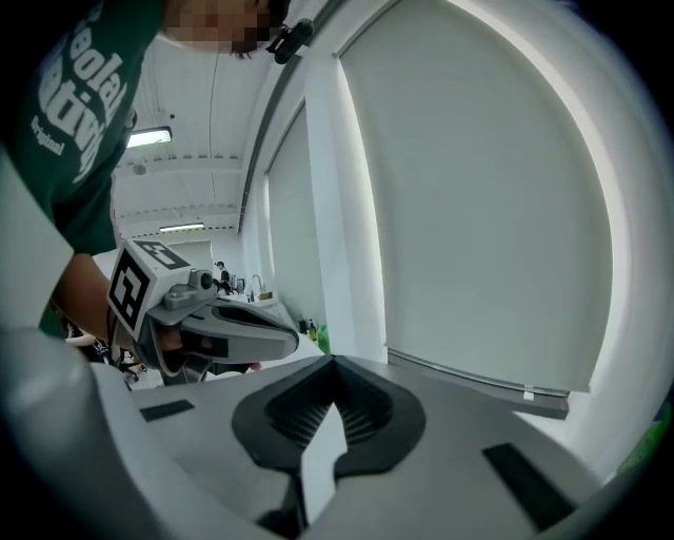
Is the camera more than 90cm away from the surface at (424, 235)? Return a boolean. false
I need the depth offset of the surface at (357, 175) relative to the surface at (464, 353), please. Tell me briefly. 20.2cm farther.
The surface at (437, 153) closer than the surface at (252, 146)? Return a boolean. true
